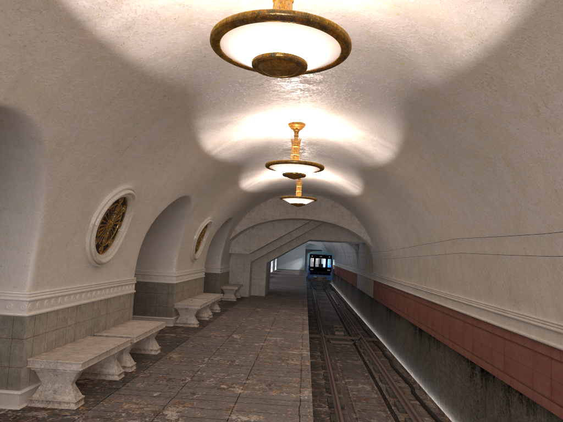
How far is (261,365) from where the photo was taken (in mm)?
7731

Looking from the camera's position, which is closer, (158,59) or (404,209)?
(158,59)

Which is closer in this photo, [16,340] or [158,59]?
[158,59]

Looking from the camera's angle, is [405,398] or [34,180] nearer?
[34,180]

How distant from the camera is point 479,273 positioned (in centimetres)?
719

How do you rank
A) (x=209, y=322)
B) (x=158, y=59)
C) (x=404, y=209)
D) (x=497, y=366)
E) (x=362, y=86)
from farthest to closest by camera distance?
(x=209, y=322), (x=404, y=209), (x=497, y=366), (x=362, y=86), (x=158, y=59)

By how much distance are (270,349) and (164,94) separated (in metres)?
5.32

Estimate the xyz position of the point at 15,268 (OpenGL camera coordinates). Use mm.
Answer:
(-2892, -631, -5304)

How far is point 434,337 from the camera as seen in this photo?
10018 millimetres

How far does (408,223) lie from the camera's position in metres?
10.8

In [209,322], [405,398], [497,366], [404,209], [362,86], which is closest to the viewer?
[362,86]

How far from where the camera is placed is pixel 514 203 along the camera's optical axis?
5.46m

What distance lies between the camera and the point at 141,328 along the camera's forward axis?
7.60 m

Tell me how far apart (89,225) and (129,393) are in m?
2.19

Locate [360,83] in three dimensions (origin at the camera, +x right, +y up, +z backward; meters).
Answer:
(0.96, 1.56, -5.95)

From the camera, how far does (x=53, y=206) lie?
212 inches

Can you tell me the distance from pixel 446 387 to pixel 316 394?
8.29ft

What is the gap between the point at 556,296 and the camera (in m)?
5.01

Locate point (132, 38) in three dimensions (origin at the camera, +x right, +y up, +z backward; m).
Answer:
(-1.32, 1.52, -4.30)

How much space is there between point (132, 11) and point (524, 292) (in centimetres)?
514

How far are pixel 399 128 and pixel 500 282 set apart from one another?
246 centimetres

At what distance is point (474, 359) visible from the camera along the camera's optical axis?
7374 millimetres

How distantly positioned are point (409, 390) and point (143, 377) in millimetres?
6285
